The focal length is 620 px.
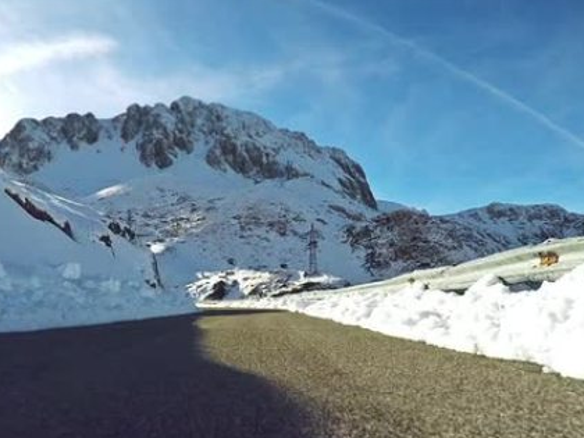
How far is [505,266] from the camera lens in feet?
44.9

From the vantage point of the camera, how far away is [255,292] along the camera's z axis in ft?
202

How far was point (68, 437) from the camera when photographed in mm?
3352

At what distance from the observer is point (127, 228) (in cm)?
4568

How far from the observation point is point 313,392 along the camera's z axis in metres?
4.78

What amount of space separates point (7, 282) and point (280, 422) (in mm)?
13361

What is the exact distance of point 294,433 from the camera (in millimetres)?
3455

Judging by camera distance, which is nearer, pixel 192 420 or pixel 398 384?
pixel 192 420

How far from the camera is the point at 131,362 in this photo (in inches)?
277

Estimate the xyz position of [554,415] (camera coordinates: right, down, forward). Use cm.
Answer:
(157, 118, 378)

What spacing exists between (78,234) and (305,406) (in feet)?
83.2

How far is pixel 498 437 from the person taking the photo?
3.29 m

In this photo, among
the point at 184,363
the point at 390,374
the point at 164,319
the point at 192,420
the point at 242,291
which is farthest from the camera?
the point at 242,291

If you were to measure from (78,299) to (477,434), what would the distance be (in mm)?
15956

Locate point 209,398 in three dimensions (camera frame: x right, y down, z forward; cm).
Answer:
(-62, 133, 455)

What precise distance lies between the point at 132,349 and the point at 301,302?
19.2 metres

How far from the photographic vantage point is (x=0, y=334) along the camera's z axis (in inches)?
451

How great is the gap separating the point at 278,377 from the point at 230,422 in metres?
1.91

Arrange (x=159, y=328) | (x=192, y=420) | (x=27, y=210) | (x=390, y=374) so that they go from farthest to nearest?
1. (x=27, y=210)
2. (x=159, y=328)
3. (x=390, y=374)
4. (x=192, y=420)

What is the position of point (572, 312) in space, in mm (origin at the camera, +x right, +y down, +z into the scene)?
(2603, 871, 5892)

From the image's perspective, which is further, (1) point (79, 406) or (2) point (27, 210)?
(2) point (27, 210)

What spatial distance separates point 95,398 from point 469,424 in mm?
2696

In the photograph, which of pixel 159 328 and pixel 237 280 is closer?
pixel 159 328
